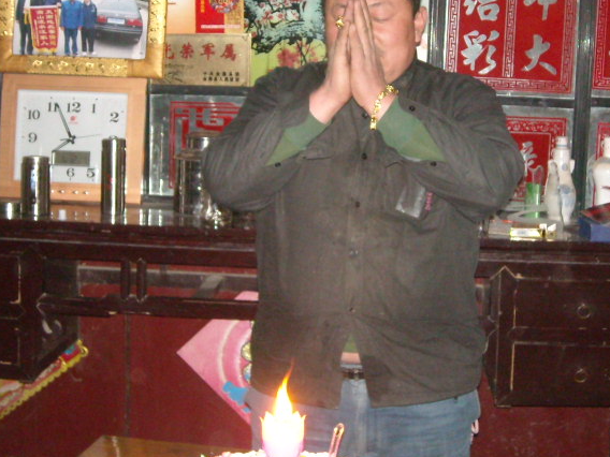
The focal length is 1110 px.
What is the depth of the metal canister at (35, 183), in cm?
281.6
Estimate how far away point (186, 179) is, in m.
2.859
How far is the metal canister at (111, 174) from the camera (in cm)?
285.0
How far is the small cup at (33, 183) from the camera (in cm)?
281.6
